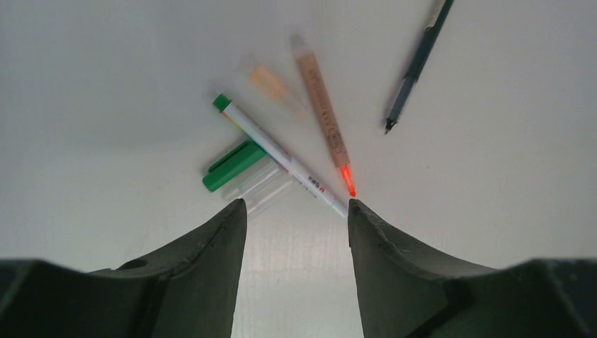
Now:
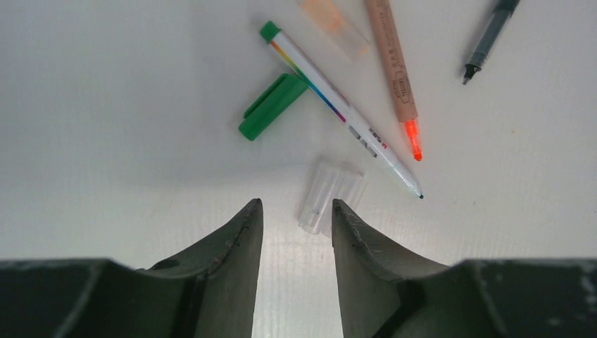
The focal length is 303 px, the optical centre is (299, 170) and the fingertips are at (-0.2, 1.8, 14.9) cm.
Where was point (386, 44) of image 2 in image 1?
[320, 108]
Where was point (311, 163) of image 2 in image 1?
[263, 207]
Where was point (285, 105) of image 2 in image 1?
[244, 167]
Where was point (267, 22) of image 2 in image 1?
[220, 94]
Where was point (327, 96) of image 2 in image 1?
[272, 153]
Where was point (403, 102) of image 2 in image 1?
[336, 152]
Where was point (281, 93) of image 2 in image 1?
[241, 157]
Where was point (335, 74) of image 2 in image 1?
[279, 133]
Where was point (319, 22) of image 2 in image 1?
[263, 92]
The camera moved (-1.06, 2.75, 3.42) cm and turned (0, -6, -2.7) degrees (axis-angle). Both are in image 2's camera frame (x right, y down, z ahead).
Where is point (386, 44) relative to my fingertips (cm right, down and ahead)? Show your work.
In image 1: (320, 108)
Lens distortion: small
Without the rotation = (320, 108) rotated by (0, 6, 2.7) degrees = (355, 109)
Shift in y = 109 - 44 = 65 px
Pixels from centre = 109 - 170 = -61 px
Depth = (focal length * move down - pixels from centre * move ahead) / shift = (303 * 2.75 - (-61) * 3.42) / 65 = (833.25 - (-208.62)) / 65 = 1041.87 / 65 = 16.0 cm
Right of the camera = (x - centre x) * depth / focal length = (386 - 299) * 16.0 / 303 = 4.6 cm
Down from the camera = (y - centre y) * depth / focal length = (44 - 170) * 16.0 / 303 = -6.7 cm
From the fingertips = (right, down, depth) - fingertips = (4.6, -6.7, 16.0) - (-0.2, 1.8, 14.9) = (4.8, -8.5, 1.1) cm
Between the fingers? no
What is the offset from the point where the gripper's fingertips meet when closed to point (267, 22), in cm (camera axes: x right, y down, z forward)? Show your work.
In image 1: (220, 94)
Lens distortion: small
Without the rotation = (220, 94) rotated by (0, 6, 2.7) degrees = (257, 93)
Shift in y = 93 - 22 = 71 px
Pixels from centre = 93 - 170 = -77 px
Depth = (focal length * move down - pixels from centre * move ahead) / shift = (303 * 2.75 - (-77) * 3.42) / 71 = (833.25 - (-263.34)) / 71 = 1096.59 / 71 = 15.4 cm
Right of the camera = (x - centre x) * depth / focal length = (267 - 299) * 15.4 / 303 = -1.6 cm
Down from the camera = (y - centre y) * depth / focal length = (22 - 170) * 15.4 / 303 = -7.5 cm
From the fingertips = (right, down, depth) - fingertips = (-1.6, -7.5, 15.4) - (-0.2, 1.8, 14.9) = (-1.4, -9.3, 0.5) cm
Between the fingers? no
